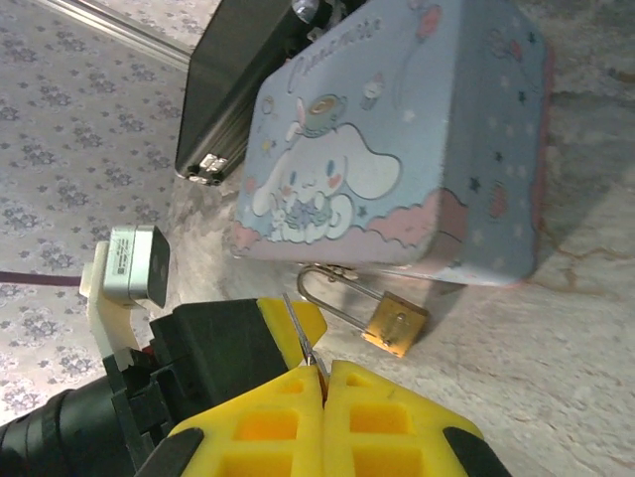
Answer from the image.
The distance between the lens and point column 123, row 345 is 183 mm.
Point column 411, row 314 appears at a camera distance of 204 mm.
Point column 123, row 345 and point column 411, row 314 are 144 mm apart.
A string stretched from point column 274, row 120 to point column 208, row 273 would measure 303 mm.
The estimated depth of point column 312, row 239 from the camera is 186 mm.
